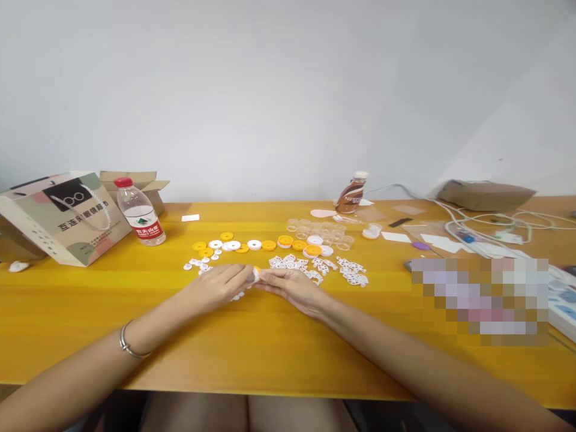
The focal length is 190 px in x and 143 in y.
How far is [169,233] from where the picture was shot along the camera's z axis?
1.526 ft

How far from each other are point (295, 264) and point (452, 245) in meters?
0.391

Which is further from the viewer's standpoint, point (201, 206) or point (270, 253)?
point (201, 206)

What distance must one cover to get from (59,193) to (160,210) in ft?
0.957

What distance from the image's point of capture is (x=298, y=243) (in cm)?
48.4

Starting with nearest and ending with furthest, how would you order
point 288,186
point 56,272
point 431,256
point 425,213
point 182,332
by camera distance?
point 182,332 < point 56,272 < point 431,256 < point 425,213 < point 288,186

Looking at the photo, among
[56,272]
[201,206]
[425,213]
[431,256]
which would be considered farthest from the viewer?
[425,213]

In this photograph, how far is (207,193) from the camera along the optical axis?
1.270 m

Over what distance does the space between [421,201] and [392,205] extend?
0.115 metres

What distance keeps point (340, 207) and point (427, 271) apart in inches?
11.53

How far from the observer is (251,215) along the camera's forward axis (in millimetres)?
595

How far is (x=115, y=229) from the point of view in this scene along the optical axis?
1.280ft

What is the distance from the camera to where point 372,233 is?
0.546m

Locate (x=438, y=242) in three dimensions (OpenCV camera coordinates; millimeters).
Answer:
(345, 85, 572)

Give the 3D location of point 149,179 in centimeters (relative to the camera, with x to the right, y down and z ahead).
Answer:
(-42.3, -15.4, 50.1)

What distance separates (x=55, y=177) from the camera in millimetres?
286

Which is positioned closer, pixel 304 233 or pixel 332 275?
pixel 332 275

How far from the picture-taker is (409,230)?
611 mm

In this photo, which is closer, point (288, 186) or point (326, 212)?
point (326, 212)

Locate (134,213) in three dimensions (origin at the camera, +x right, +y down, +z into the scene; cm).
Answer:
(-33.0, -0.8, 34.1)

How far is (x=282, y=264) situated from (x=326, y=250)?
0.384 feet

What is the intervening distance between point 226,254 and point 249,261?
0.190 ft

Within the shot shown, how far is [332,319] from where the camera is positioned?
0.280 meters
